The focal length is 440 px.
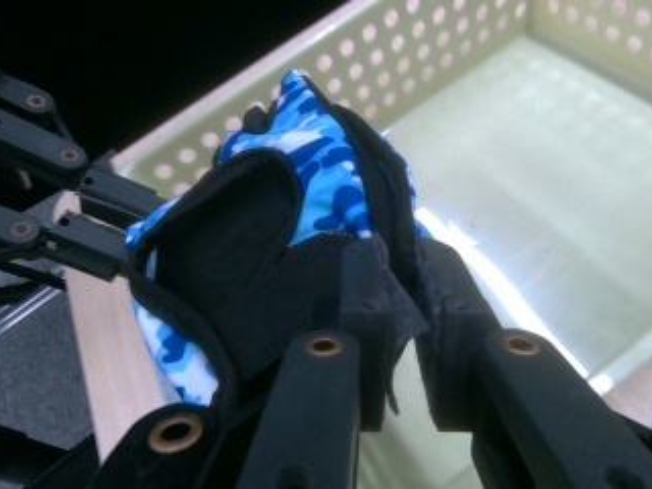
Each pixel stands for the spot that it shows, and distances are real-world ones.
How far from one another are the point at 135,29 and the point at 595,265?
0.539m

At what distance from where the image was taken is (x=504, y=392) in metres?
0.060

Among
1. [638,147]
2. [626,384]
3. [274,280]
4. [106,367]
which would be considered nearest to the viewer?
[274,280]

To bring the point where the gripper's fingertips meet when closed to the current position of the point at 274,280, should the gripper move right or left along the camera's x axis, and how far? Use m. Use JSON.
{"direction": "left", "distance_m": 0.027}

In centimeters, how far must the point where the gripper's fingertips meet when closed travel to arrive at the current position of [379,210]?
1.9

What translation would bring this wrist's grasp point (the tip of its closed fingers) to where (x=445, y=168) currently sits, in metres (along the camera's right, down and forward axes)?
(0.057, -0.053, 0.154)

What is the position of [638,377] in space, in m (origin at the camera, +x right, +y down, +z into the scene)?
(0.133, 0.057, 0.179)

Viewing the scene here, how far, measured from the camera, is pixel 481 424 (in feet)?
0.226

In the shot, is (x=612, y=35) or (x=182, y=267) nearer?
(x=182, y=267)

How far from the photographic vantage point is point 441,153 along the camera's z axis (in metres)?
0.271

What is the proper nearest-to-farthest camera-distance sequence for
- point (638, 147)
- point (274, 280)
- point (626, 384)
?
point (274, 280)
point (626, 384)
point (638, 147)

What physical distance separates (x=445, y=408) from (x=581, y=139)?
0.741ft

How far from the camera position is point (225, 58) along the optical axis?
58.5 centimetres

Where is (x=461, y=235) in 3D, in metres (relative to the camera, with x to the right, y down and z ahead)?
(0.075, -0.005, 0.240)

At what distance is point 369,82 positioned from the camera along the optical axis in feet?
0.877

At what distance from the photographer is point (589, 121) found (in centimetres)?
24.6

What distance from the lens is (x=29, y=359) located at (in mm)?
1235

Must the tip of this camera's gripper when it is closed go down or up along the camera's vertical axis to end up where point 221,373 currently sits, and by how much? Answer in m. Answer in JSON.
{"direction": "down", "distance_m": 0.019}

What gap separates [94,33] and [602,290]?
1.832 ft

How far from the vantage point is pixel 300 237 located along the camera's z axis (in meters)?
0.100

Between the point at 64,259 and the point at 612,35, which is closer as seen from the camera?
the point at 64,259

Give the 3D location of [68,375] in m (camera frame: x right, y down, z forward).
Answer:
(-0.653, 0.335, 1.163)

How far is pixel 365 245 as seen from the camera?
0.092 m

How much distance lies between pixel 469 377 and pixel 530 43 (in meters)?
0.290

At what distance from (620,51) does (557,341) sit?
176 millimetres

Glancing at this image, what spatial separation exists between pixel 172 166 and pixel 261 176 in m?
0.149

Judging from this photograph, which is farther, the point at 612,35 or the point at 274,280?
the point at 612,35
